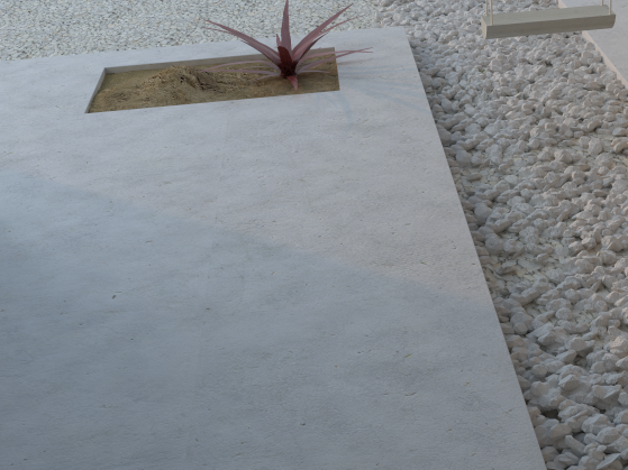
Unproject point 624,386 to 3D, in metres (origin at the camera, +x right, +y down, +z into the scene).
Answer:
(0.77, 0.37, 2.38)

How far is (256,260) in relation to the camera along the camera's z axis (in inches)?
116

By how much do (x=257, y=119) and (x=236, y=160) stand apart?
1.23 feet

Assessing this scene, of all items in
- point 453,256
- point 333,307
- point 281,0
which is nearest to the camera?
point 333,307

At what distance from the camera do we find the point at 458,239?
292cm

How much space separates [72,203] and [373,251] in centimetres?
109

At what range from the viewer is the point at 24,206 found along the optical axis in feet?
11.2

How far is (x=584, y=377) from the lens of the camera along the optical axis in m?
2.37

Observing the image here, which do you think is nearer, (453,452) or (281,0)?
(453,452)

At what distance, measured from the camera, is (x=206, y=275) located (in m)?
2.89

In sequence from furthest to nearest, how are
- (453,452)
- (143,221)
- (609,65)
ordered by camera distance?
1. (609,65)
2. (143,221)
3. (453,452)

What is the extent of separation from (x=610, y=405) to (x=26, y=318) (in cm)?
158

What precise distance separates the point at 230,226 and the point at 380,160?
24.6 inches

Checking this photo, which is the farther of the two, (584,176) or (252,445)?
(584,176)

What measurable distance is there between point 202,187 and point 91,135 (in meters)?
0.72

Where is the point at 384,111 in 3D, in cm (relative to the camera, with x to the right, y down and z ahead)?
(27, -46, 386)

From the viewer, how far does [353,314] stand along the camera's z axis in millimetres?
2625

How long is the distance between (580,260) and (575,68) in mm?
1733

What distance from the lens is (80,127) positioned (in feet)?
13.1

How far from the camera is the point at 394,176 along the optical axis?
335 centimetres

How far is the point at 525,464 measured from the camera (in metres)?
2.03

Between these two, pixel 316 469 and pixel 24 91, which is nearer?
pixel 316 469

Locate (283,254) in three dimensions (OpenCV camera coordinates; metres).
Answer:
(-0.09, 0.06, 2.96)
